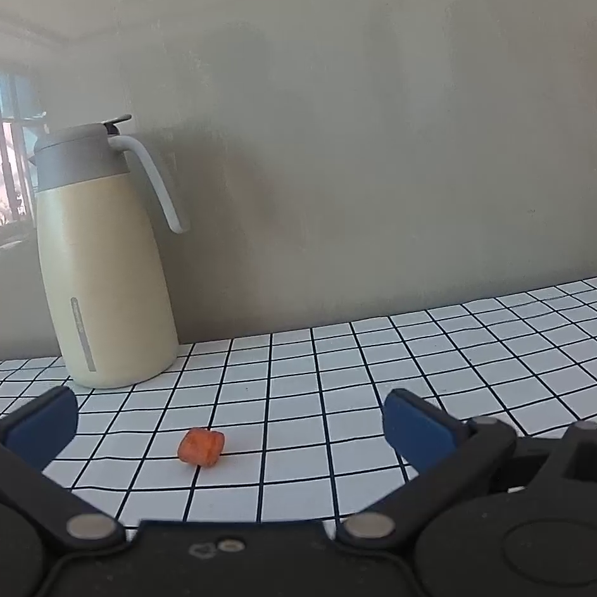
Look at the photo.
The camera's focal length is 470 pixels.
Question: Hey, the place where the small carrot chunk near [199, 448] is: how would the tall cream jug near [104, 282] have to move to get there, in the camera's left/right, up/down and forward/back? (Unit: cm) Count left and up and forward as positive.
Answer: [-10.2, -11.4, -13.8]

Question: is the small carrot chunk too wide for a gripper opening of 7 centimetres?
Answer: no

